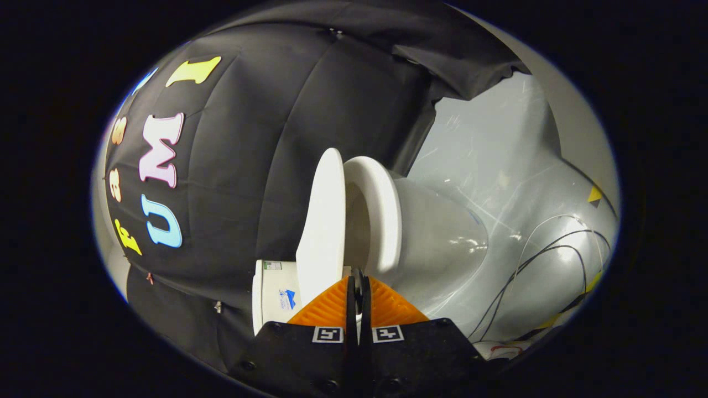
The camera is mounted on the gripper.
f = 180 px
line length the grey floor at x=498, y=155 to the black cloth wall at x=249, y=166:
0.94m
distance between point x=419, y=325 and point x=261, y=136:
0.77m
nearest to cam (the grey floor at x=498, y=155|the black cloth wall at x=249, y=166):
The grey floor
point x=231, y=226–point x=352, y=154 distance:
0.69m
true distance point x=315, y=127 to point x=308, y=122:
0.04m
point x=308, y=122 vs point x=419, y=325 nearer camera:
Point x=419, y=325
range to point x=261, y=136:
0.59m
point x=231, y=226 z distance from camera:
0.66m
